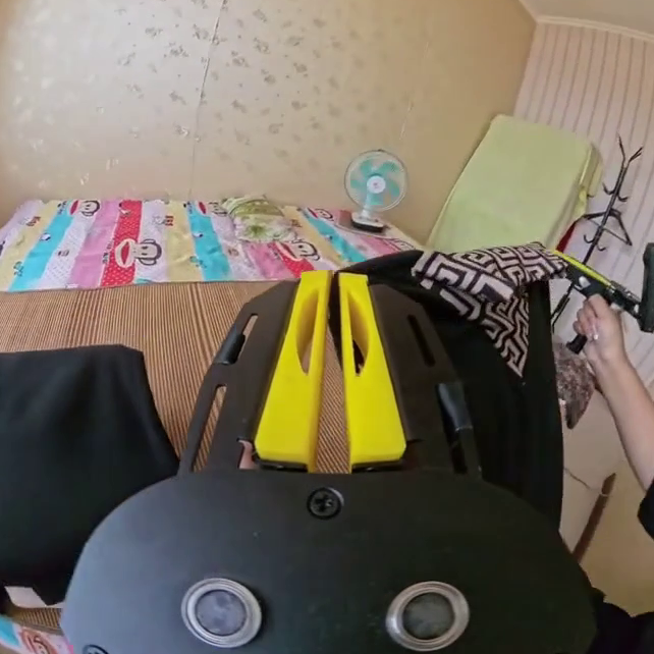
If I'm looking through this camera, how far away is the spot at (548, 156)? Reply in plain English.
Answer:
Depth: 138.3 cm.
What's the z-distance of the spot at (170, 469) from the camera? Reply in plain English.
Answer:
I'd say 21.3 cm.
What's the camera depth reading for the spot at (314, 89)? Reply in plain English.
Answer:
It's 109.7 cm away.
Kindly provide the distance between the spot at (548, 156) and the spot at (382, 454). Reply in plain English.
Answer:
Around 232.3 cm, point to point.
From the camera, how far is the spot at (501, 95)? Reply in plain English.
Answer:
Its depth is about 155.8 cm.
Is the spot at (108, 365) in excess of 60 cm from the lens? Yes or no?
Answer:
No.
